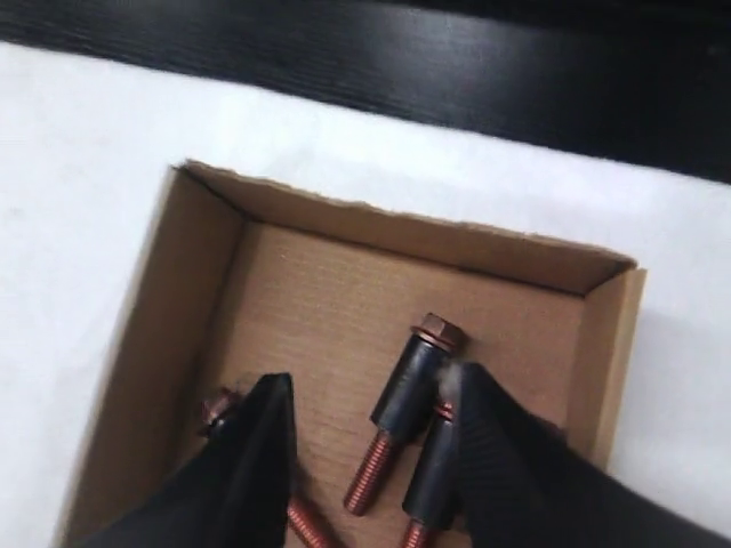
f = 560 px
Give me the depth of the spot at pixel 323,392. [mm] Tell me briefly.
I'd estimate 256 mm.
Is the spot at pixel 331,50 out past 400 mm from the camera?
No
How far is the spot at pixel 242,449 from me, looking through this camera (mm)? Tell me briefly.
The spot at pixel 242,449 sits about 90 mm away.
